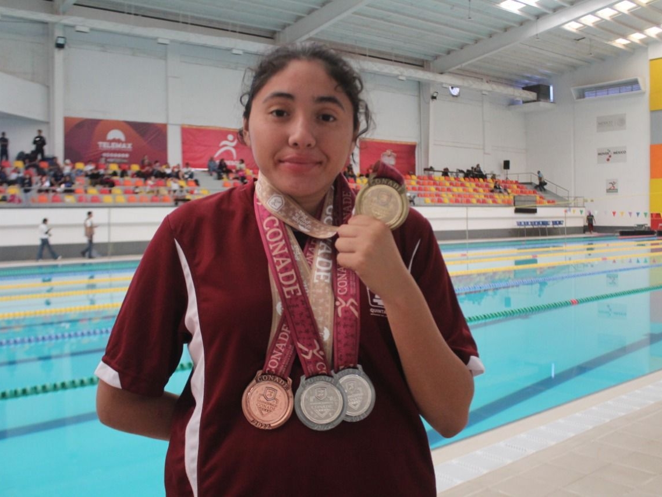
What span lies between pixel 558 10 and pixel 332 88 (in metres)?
20.3

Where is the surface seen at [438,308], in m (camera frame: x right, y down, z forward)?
(0.20, 0.11, 1.10)

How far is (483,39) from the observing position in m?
21.2

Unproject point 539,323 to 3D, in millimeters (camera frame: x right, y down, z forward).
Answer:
(2261, 815, 6487)

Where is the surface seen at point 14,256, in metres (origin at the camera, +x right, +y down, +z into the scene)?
(-6.95, 0.17, 13.39)

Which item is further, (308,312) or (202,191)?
(202,191)

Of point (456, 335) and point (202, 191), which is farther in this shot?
point (202, 191)

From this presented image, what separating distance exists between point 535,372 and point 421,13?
1593cm

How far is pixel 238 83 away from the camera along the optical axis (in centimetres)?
1934

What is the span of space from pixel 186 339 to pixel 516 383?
3.97m

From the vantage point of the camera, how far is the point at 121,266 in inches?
481

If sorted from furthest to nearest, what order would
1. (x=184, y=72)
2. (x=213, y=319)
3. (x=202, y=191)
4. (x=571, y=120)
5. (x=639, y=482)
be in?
(x=571, y=120) → (x=184, y=72) → (x=202, y=191) → (x=639, y=482) → (x=213, y=319)

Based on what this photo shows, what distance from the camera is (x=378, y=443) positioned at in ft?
3.28

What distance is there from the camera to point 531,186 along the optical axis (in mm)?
28006

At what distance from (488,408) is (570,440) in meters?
1.20

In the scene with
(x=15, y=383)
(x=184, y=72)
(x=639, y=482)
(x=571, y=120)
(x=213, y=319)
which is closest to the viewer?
(x=213, y=319)

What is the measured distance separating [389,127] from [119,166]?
10.6 metres

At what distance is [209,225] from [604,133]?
28493 mm

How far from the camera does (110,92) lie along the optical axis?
17537mm

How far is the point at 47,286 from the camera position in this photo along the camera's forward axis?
9260mm

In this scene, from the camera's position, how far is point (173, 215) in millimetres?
1038

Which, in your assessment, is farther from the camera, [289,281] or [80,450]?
[80,450]

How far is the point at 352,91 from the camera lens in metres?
1.12
